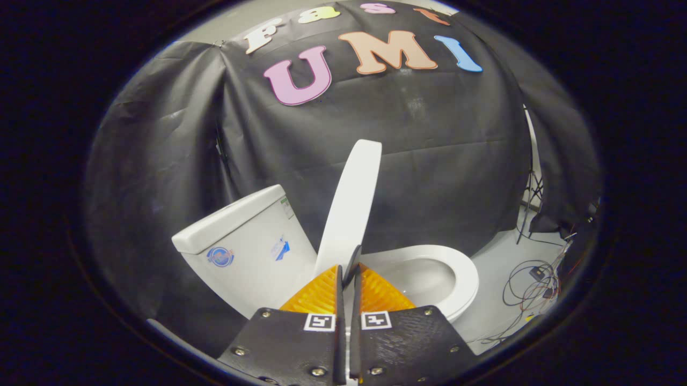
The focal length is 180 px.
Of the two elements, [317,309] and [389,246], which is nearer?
[317,309]

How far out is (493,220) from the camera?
24.63 inches

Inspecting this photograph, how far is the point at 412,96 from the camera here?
20.52 inches

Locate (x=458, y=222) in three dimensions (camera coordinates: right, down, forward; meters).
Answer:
(0.480, 0.114, 0.658)

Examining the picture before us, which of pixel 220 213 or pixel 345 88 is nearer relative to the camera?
pixel 220 213

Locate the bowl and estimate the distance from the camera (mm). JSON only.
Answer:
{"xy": [424, 279], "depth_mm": 406}

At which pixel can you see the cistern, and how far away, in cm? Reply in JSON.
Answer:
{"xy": [252, 241], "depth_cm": 30.1}

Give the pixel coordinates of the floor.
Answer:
(499, 252)

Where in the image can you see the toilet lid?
(351, 206)

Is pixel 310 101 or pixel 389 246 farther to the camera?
pixel 389 246

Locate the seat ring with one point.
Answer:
(461, 273)

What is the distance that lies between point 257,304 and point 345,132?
666 mm

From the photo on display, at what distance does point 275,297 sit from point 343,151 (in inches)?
23.17

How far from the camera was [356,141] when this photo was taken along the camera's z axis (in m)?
0.626

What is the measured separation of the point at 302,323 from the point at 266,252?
0.312 meters

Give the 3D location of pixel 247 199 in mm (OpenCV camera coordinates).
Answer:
(-217, -2, 335)

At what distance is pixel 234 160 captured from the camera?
0.625 meters

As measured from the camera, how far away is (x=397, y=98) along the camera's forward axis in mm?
537

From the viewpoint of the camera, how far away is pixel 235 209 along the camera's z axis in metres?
0.280

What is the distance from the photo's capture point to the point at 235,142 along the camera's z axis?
24.26 inches

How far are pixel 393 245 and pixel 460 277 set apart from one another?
45.7cm

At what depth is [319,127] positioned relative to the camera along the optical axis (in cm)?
63.2
